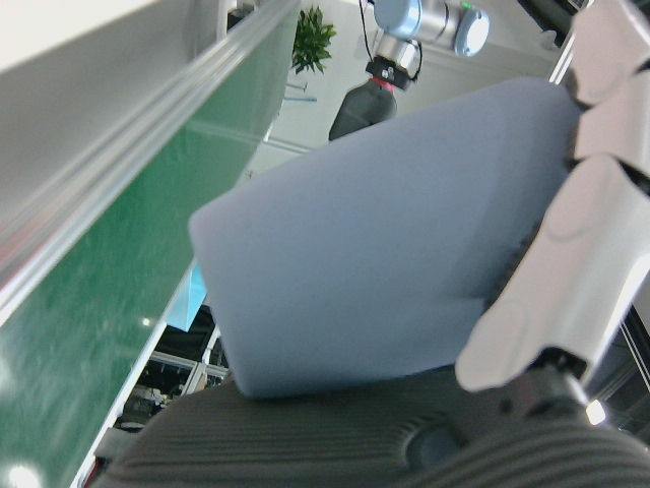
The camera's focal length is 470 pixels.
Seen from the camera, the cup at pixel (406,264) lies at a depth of 11cm.
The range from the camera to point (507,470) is 7cm.
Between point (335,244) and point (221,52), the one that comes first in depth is point (335,244).
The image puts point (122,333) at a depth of 55cm.
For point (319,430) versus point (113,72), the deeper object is point (113,72).
